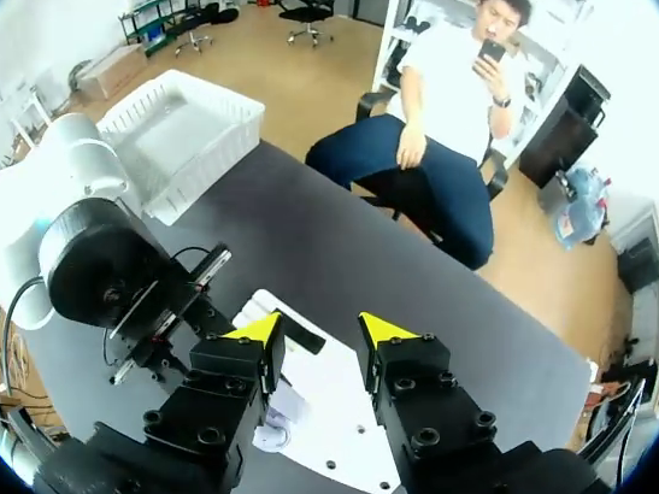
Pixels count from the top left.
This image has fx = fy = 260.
Q: Report the point-to-point distance between the basket located at [181, 139] and point [289, 147].
A: 107.2 cm
Q: Point [357, 237] is how far from the camera?
A: 35.0 cm
Q: How far is the basket located at [181, 139] from me, looking through this camera?
A: 40.7 cm
Q: Using depth, how far is point [357, 237] from point [492, 298]?
A: 22.9 cm
Q: What distance separates point [492, 298] from the camera?
A: 32.6 cm
Q: From this vantage point, how far off is point [389, 68]?
A: 150.1 cm
Q: Give me the range from the camera to point [289, 147].
A: 141.0 cm
